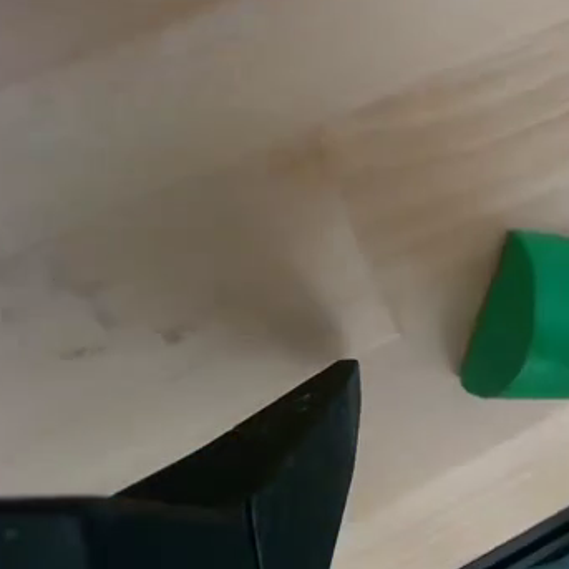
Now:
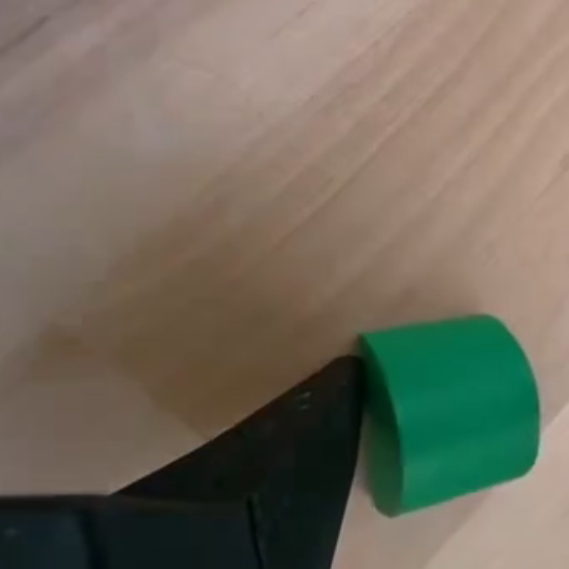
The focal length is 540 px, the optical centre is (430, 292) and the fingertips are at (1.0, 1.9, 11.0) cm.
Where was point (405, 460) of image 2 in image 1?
[530, 351]
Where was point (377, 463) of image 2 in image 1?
[491, 346]
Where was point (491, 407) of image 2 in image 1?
out of view
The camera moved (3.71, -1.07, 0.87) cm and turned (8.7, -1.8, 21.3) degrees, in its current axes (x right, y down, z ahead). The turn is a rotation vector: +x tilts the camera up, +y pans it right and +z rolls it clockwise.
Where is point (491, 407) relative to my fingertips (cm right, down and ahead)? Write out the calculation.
Match in image 1: out of view, so can't triangulate
Depth by eye ≈ 10.1 cm
Right of the camera = (x - centre x) × depth / focal length = (491 - 430) × 10.1 / 540 = 1.1 cm
Down from the camera = (y - centre y) × depth / focal length = (407 - 292) × 10.1 / 540 = 2.2 cm
From the fingertips = (right, down, depth) - fingertips = (1.1, 2.2, 10.1) - (1.0, 1.9, 11.0) = (0.1, 0.3, -0.9) cm
Between the fingers? yes
